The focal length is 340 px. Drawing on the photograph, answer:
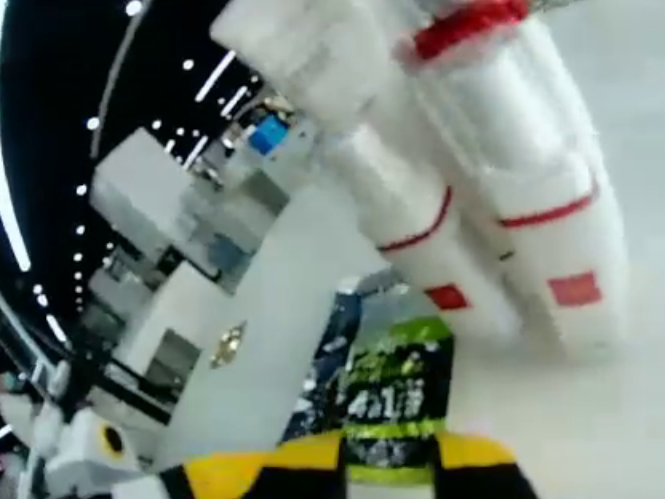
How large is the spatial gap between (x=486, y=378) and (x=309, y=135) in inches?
98.58

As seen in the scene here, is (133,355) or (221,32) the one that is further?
(133,355)

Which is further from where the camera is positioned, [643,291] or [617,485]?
[643,291]

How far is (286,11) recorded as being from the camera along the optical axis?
3.67 inches

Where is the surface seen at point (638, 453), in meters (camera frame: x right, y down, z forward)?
(0.098, 0.066, 0.059)

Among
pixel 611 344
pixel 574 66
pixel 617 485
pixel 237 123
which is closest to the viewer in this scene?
pixel 617 485

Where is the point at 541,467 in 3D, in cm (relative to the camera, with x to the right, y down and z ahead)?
(7.3, 7.8, 8.4)

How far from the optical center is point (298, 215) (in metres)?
0.577

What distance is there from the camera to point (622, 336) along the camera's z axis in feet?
0.279

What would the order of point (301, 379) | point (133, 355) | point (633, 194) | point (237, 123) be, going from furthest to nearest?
point (237, 123)
point (133, 355)
point (301, 379)
point (633, 194)

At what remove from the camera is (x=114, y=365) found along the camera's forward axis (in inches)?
47.06

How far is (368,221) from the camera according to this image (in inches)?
4.13

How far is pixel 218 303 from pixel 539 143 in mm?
2008

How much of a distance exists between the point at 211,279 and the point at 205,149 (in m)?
2.211

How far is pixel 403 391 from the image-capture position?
0.155 m

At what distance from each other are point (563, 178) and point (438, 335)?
0.121 m

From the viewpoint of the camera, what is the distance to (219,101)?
5.165 meters

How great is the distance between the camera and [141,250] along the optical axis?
14.375ft

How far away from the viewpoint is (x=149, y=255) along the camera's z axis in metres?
4.399

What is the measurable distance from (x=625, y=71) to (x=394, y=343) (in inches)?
13.09

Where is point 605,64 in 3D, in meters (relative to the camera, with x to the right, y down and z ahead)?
(0.271, -0.212, 0.225)

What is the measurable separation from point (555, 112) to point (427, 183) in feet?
0.144

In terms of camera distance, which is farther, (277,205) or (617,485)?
(277,205)
